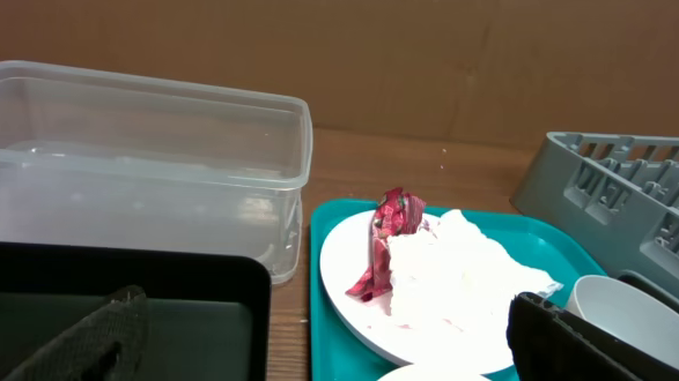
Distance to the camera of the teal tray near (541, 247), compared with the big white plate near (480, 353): farther.
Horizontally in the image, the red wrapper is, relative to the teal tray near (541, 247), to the left.
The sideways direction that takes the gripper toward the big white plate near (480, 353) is right.
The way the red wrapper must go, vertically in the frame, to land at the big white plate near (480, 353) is down.
